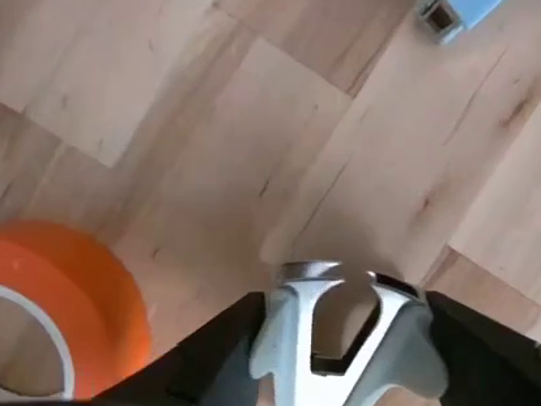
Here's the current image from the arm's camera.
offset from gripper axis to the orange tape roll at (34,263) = Left 6.9 centimeters, up 1.9 centimeters
